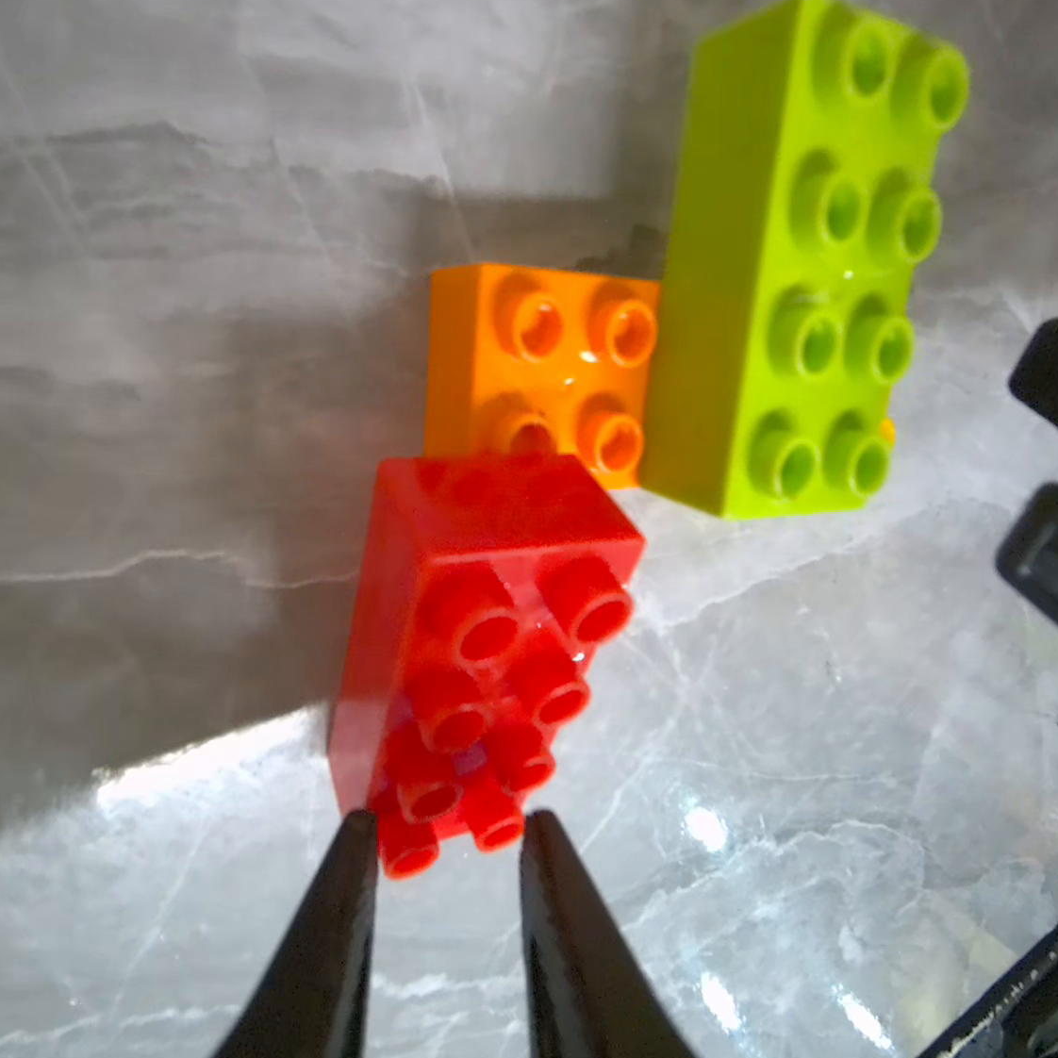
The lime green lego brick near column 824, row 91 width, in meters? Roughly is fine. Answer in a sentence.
Measured across, the lime green lego brick near column 824, row 91 comes to 0.04 m.
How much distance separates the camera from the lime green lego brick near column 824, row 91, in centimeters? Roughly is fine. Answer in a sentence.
The lime green lego brick near column 824, row 91 sits 8 cm from the camera.
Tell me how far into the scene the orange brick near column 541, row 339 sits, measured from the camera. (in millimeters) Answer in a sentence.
The camera is separated from the orange brick near column 541, row 339 by 94 mm.
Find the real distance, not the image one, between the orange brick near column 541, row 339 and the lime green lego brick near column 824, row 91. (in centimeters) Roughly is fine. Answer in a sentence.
A string stretched from the orange brick near column 541, row 339 to the lime green lego brick near column 824, row 91 would measure 5 cm.
